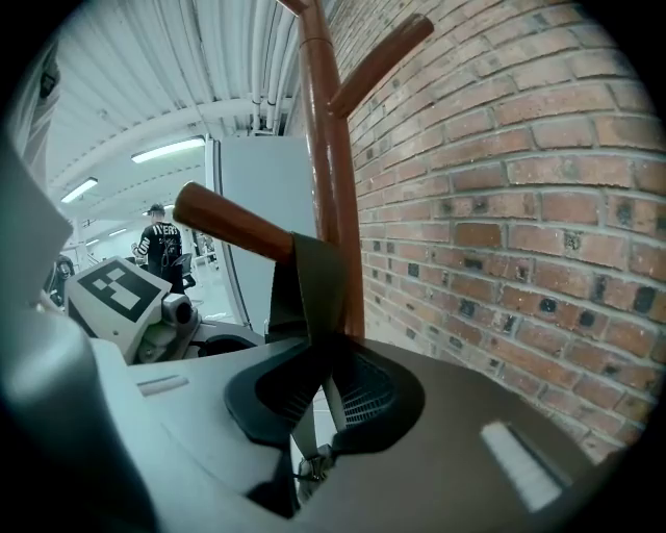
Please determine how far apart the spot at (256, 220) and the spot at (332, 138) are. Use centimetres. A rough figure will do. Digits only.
8
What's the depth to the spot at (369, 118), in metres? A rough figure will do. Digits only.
0.44
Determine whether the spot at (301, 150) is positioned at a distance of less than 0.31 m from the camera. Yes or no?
no
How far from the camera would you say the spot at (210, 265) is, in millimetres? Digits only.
4317
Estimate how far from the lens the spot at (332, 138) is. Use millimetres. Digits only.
99
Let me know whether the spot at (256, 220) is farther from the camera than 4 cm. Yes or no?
yes
